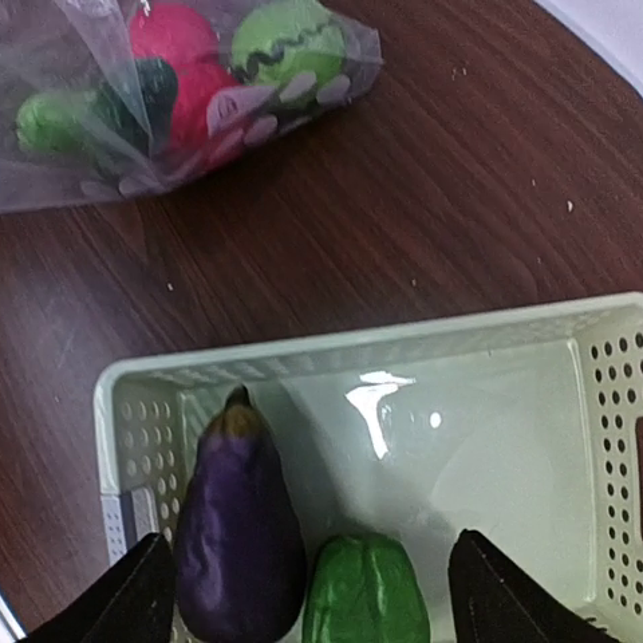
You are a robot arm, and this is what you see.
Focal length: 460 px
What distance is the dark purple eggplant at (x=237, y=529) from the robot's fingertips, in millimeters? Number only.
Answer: 129
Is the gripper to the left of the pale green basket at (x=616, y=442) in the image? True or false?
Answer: True
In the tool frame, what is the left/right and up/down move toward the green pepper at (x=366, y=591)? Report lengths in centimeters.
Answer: right: 3.0 / down: 11.6
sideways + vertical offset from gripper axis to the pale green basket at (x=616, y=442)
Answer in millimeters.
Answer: right: 186 / down: 70
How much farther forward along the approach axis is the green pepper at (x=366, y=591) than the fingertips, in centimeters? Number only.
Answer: 6.4
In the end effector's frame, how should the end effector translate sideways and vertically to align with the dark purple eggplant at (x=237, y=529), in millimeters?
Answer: left: 34 / down: 91
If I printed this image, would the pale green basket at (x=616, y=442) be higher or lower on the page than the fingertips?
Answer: Higher
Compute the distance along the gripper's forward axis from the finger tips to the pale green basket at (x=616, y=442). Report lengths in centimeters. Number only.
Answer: 11.1
